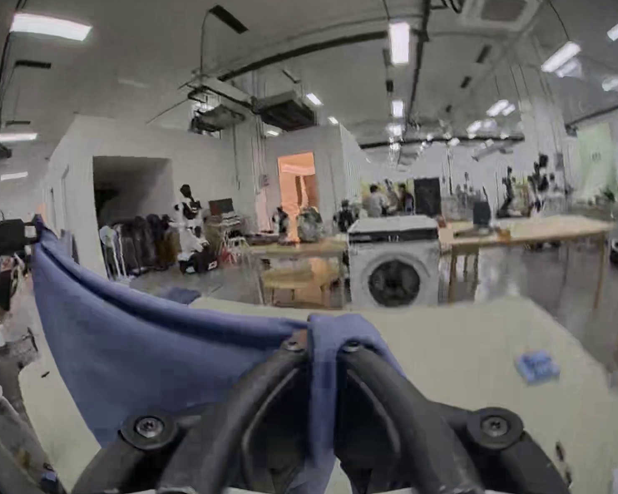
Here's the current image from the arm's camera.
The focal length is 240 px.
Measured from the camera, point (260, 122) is 6.50 meters away.
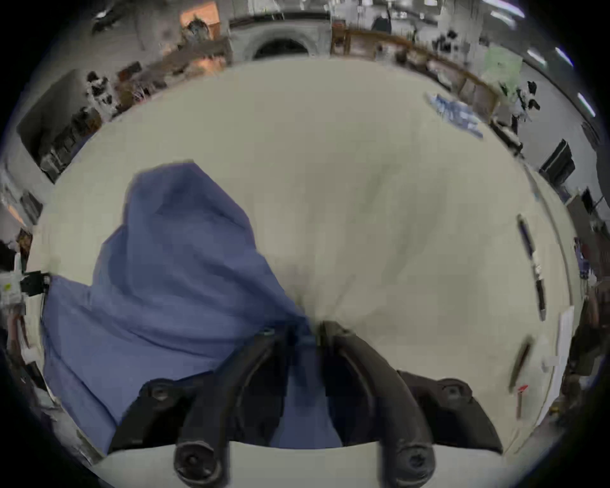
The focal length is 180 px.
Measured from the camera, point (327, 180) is 0.14 meters away.
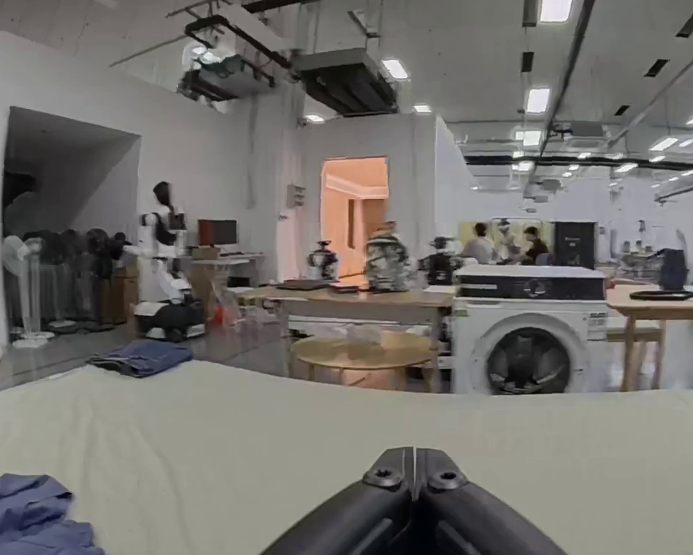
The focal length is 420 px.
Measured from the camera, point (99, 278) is 4.71 meters away.
